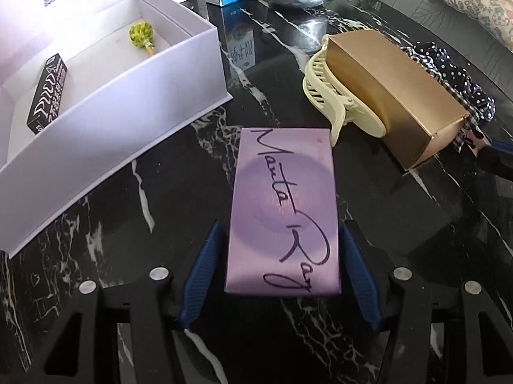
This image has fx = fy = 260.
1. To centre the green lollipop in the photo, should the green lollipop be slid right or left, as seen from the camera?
right
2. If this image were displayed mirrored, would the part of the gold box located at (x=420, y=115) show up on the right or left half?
left
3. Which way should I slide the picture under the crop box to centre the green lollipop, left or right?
right
